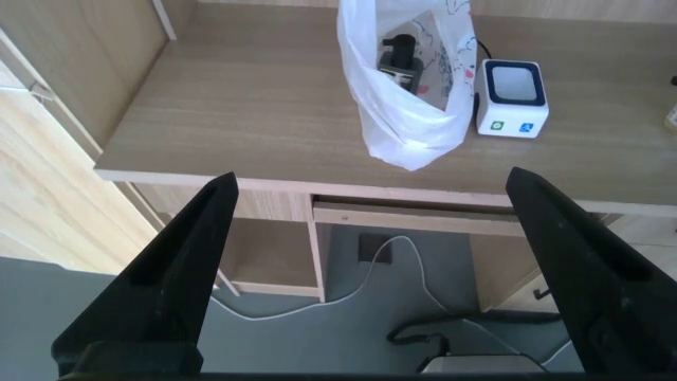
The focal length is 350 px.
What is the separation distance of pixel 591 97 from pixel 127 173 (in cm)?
73.3

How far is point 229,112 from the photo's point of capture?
0.550 metres

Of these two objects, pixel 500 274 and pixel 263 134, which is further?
pixel 500 274

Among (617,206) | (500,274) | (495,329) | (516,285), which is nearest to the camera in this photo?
(617,206)

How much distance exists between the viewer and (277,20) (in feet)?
2.302

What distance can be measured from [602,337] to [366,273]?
1.034 m

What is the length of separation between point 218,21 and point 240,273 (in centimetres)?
63.0

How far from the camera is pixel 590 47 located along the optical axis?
66.2 centimetres

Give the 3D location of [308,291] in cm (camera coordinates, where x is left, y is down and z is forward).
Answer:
(7.7, 27.1, 100.0)

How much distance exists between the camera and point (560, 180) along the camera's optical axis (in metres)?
0.484

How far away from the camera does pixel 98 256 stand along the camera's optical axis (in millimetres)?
900

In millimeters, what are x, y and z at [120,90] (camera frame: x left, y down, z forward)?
(344, -169, 560)

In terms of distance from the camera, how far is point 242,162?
49.3 centimetres

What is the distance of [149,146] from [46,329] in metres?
0.877

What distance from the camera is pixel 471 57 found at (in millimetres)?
436

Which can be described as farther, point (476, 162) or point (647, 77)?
point (647, 77)

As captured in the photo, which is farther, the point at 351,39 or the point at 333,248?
the point at 333,248

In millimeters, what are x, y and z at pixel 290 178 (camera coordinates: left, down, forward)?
(61, -24, 478)

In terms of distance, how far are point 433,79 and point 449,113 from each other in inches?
7.80

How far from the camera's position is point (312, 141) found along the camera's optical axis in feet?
1.698

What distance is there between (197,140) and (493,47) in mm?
558

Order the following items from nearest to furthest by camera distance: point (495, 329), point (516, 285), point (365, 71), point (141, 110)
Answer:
point (365, 71), point (141, 110), point (516, 285), point (495, 329)

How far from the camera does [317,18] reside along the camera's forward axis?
708 mm
